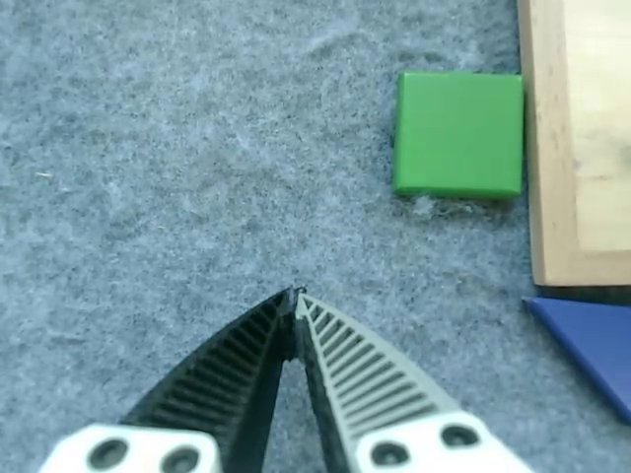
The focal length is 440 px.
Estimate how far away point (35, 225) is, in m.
0.139
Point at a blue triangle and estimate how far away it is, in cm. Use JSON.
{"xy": [592, 336], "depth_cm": 11.7}
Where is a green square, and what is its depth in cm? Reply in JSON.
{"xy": [458, 133], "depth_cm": 12.4}
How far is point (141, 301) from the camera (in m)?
0.135
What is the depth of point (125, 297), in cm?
13.5
